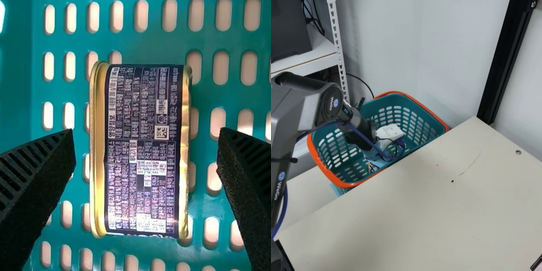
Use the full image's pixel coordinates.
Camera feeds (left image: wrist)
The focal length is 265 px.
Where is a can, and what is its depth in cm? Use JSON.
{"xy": [143, 153], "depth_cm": 13.1}
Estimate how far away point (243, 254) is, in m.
0.18
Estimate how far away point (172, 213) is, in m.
0.13
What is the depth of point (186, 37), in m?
0.18
